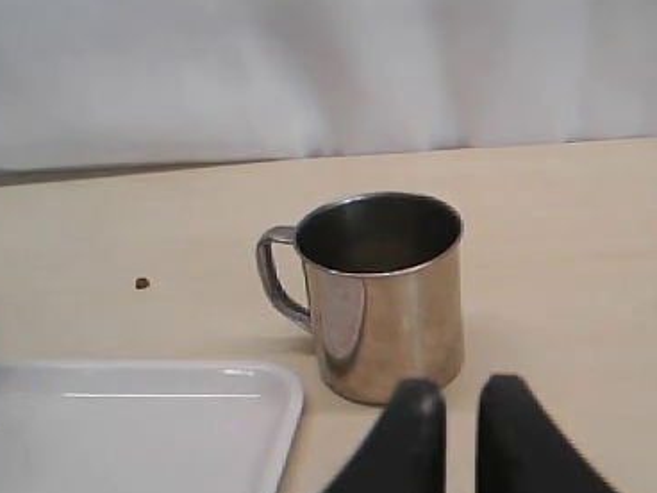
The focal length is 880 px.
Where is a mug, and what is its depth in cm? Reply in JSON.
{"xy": [379, 254], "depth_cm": 46.7}
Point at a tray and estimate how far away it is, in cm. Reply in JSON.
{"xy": [116, 483], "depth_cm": 39.6}
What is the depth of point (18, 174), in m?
0.690
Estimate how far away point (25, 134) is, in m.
0.674
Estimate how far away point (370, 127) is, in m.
0.695
